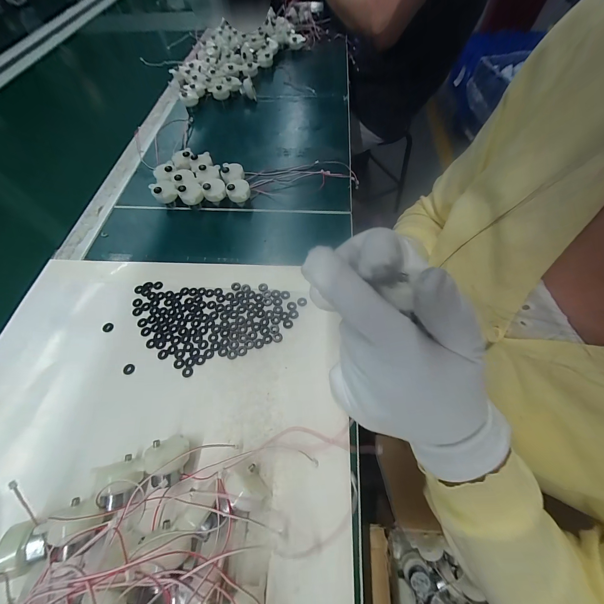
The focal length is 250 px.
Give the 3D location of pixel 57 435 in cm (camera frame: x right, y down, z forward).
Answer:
(-22.0, 12.0, 22.8)

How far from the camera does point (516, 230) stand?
18.5 cm

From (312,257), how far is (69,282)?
0.334 m

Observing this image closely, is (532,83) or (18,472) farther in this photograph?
(18,472)

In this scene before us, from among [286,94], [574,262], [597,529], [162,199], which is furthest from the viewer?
[286,94]

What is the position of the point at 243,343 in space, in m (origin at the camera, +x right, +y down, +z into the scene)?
(-0.062, 0.044, 0.270)

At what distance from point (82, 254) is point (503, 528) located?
494 mm

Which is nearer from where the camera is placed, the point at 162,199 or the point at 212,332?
the point at 212,332

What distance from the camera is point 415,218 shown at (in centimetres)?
34.6

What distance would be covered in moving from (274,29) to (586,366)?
0.836 m

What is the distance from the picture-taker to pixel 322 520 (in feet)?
0.653

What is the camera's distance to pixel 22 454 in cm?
22.1

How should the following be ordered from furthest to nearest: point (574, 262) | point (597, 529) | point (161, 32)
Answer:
point (161, 32) → point (597, 529) → point (574, 262)

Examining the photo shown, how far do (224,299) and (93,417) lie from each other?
0.163 meters

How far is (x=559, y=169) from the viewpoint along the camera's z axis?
6.49 inches

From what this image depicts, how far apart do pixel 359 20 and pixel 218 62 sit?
41.5 centimetres

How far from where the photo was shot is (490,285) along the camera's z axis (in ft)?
0.670

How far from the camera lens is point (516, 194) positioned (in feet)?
0.603

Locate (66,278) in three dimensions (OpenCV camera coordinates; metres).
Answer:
(-0.291, -0.028, 0.313)

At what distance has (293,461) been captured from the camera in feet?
0.713

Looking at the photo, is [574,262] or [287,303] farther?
[287,303]

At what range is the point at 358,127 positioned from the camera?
2.795 feet

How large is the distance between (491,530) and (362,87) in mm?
1017
